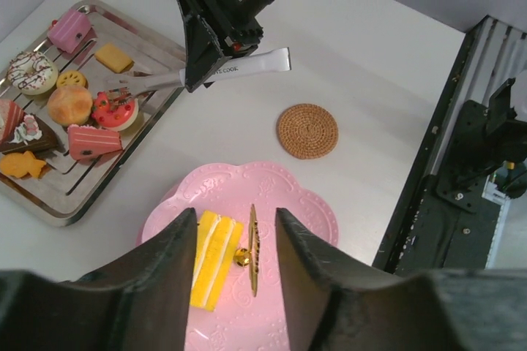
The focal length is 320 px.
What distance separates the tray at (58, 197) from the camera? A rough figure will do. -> Roughly 459 millimeters.
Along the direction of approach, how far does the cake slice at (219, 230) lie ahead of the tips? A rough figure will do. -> The cake slice at (219, 230) is 34 millimeters ahead.
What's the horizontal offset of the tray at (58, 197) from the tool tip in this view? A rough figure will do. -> 264 millimeters left, roughly.
